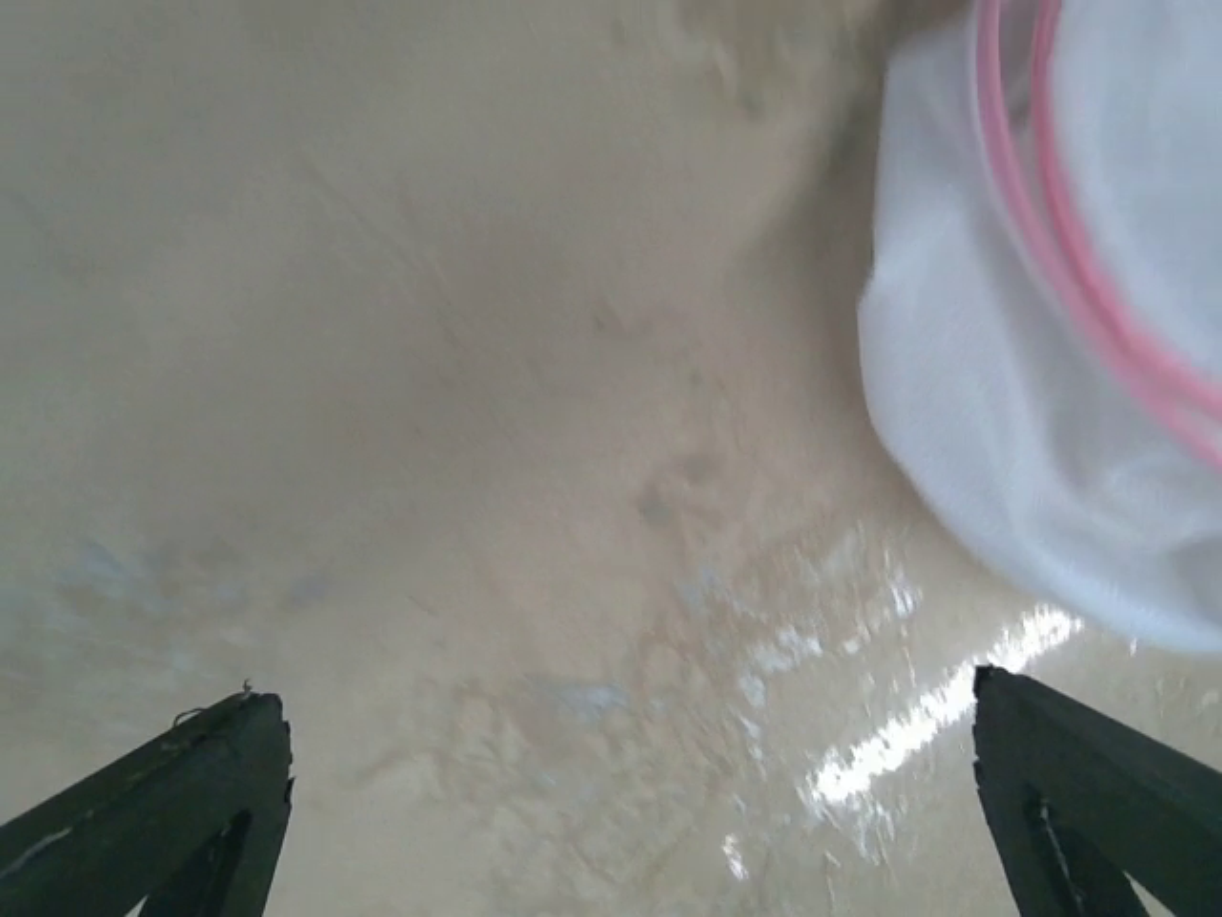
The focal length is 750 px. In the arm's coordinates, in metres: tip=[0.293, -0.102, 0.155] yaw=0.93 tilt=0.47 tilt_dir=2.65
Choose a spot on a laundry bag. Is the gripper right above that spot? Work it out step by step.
Laundry bag: pixel (1041, 314)
Where the gripper would land: (660, 574)
Gap right in the image ≈ 0.100 m
Gap up in the image ≈ 0.071 m
Image right, in the arm's axes = (cos(yaw), sin(yaw)) = (cos(0.93), sin(0.93)) = (0.598, 0.802)
Image up, in the arm's axes = (-sin(yaw), cos(yaw)) = (-0.802, 0.598)
Move = gap right × image right + gap up × image up = 0.100 × (0.598, 0.802) + 0.071 × (-0.802, 0.598) = (0.003, 0.123) m
Target = tip + move = (0.293, -0.102) + (0.003, 0.123) = (0.296, 0.021) m
Distance to move = √(0.003² + 0.123²) = 0.123 m
Lined up (within 0.02 m)? 0.123 ≥ 0.02, so no
